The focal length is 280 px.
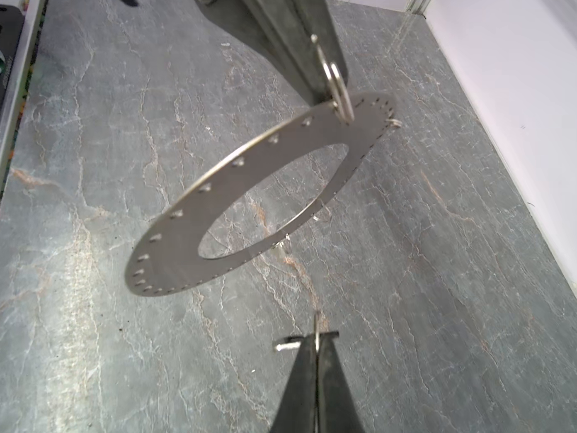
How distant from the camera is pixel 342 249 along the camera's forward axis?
0.35 meters

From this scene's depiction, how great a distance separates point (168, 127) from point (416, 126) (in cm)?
39.2

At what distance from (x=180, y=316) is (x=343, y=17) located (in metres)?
0.58

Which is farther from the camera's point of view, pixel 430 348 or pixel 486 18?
pixel 486 18

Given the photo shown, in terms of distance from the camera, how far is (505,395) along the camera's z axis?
1.052 feet

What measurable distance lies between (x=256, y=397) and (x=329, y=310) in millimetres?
105

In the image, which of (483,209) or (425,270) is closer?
(425,270)

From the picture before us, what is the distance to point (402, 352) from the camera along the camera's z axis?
12.45 inches

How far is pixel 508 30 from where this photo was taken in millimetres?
466

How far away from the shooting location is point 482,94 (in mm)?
527

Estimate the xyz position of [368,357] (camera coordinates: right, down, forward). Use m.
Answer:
(0.089, 0.142, 0.308)

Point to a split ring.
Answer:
[338, 84]

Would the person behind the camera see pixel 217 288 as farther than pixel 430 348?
No

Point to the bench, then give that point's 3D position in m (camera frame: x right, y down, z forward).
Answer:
(449, 300), at (0.210, 0.101, 0.352)

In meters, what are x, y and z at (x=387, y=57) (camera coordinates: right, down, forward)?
(0.200, -0.300, 0.523)

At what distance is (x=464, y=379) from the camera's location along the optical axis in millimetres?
319

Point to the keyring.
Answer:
[170,252]

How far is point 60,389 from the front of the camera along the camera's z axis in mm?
254

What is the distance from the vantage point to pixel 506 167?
473mm

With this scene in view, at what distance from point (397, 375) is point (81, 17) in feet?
1.95
